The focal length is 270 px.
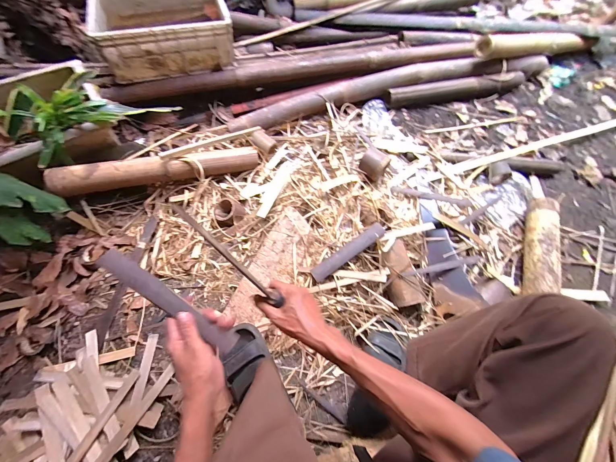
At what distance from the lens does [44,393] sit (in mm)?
586

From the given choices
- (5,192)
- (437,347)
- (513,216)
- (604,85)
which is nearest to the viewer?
(437,347)

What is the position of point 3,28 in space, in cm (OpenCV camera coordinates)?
(-117.6, -78.2, 102.7)

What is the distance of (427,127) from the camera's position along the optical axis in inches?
39.37

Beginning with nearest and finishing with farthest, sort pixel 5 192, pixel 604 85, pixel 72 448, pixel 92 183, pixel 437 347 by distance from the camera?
pixel 437 347 < pixel 72 448 < pixel 5 192 < pixel 92 183 < pixel 604 85

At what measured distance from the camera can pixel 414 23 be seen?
1098mm

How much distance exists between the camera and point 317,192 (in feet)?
2.614

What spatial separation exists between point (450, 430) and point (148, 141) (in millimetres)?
1151

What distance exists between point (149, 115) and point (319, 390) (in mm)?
1075

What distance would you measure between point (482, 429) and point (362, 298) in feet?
1.282

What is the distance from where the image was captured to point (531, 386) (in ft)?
1.164

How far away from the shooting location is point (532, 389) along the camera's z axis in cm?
35.3

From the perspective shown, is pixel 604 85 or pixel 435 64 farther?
pixel 604 85

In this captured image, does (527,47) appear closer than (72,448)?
No

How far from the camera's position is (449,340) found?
46.2cm

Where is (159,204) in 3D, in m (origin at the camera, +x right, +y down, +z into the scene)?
(-0.465, -0.083, 0.836)

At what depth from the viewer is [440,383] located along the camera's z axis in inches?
17.44

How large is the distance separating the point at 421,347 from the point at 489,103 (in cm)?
108.8

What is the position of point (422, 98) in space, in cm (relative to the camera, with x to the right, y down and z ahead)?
(43.4, -50.3, 101.3)

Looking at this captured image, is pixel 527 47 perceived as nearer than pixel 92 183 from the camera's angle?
No

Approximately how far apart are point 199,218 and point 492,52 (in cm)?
118.9

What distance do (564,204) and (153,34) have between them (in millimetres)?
1419

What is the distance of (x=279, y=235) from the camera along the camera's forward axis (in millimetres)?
750
